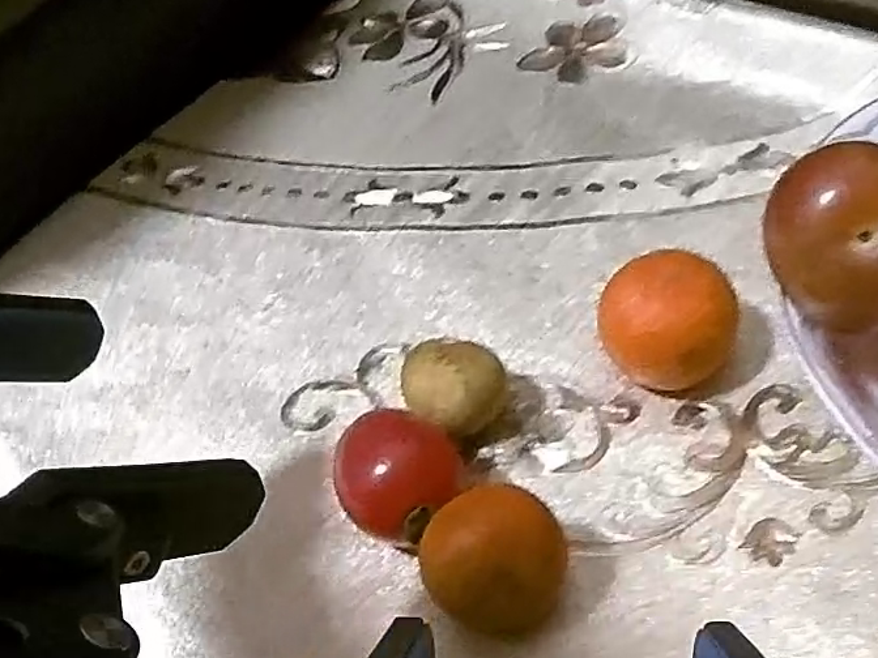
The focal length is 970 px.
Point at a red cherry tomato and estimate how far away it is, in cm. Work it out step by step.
Pixel: (395, 471)
Opposite edges: (351, 521), (435, 424)
Apparent size = sqrt((435 - 351)^2 + (521 - 424)^2) = 128 px
Actual size: about 2.9 cm
Depth = focal length * actual size / apparent size = 970 * 2.9 / 128 = 22.0 cm
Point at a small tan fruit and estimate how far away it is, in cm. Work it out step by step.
Pixel: (454, 384)
Opposite edges: (406, 350), (506, 420)
Apparent size = sqrt((506 - 406)^2 + (420 - 350)^2) = 122 px
Actual size: about 3.0 cm
Depth = focal length * actual size / apparent size = 970 * 3.0 / 122 = 23.9 cm
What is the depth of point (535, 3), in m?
0.367
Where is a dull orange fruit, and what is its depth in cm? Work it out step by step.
Pixel: (493, 556)
Opposite edges: (436, 513), (557, 607)
Apparent size = sqrt((557 - 436)^2 + (607 - 513)^2) = 153 px
Actual size: about 3.2 cm
Depth = focal length * actual size / apparent size = 970 * 3.2 / 153 = 20.3 cm
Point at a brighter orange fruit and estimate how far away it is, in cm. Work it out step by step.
Pixel: (666, 321)
Opposite edges: (660, 395), (675, 248)
Apparent size = sqrt((675 - 660)^2 + (395 - 248)^2) = 148 px
Actual size: about 3.6 cm
Depth = focal length * actual size / apparent size = 970 * 3.6 / 148 = 23.6 cm
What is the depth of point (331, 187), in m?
0.315
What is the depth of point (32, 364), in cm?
17.9
